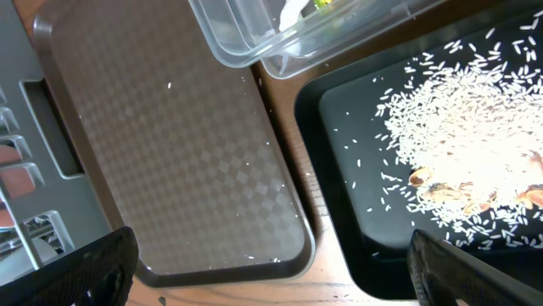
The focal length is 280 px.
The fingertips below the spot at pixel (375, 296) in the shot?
nope
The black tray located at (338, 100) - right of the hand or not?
yep
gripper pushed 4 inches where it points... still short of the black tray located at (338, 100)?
yep
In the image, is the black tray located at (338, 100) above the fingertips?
yep
